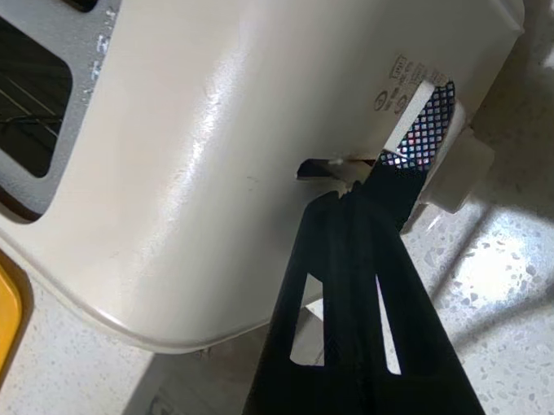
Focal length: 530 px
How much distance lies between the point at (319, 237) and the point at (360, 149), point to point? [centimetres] 2.5 centimetres
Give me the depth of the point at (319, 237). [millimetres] 112 millimetres
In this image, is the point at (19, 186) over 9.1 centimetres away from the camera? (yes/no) yes
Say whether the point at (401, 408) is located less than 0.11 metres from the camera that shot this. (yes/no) yes
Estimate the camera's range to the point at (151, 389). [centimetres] 34.5 centimetres
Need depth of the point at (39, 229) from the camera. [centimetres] 12.5 centimetres
